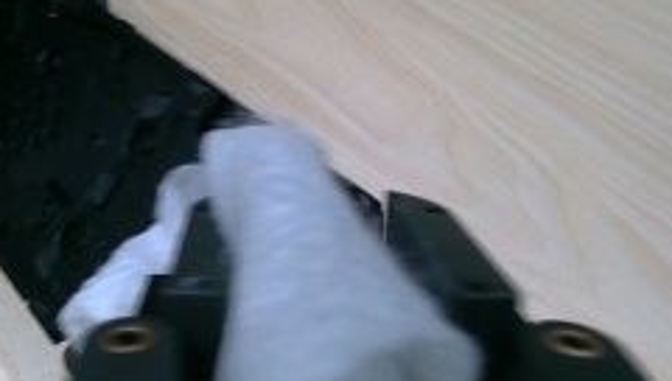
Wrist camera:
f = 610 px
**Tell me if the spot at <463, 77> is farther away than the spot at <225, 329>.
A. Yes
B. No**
A

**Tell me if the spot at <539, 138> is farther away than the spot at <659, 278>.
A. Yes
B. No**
A

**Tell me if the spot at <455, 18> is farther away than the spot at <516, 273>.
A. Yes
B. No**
A

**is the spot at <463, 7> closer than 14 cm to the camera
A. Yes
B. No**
B

